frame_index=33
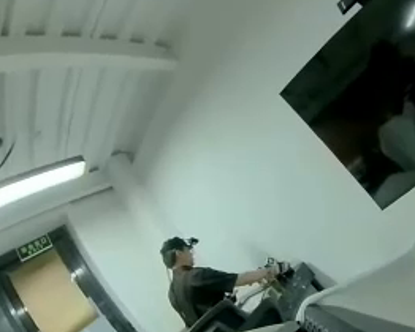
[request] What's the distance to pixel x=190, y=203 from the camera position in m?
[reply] approx. 2.31 metres
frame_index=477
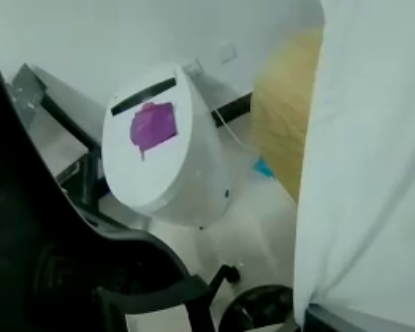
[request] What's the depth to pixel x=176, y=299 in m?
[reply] approx. 0.41 metres
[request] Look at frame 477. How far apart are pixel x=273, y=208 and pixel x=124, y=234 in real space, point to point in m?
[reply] approx. 0.70 metres
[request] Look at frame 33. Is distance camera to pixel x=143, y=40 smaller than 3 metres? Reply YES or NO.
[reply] YES
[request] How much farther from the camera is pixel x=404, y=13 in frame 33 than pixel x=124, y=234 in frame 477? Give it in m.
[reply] 0.13 metres
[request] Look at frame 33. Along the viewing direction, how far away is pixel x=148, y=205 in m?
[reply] approx. 2.65 metres
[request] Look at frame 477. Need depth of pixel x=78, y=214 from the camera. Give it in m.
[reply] approx. 0.38 metres
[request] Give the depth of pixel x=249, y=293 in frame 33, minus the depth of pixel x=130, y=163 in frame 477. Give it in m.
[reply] 1.09 metres
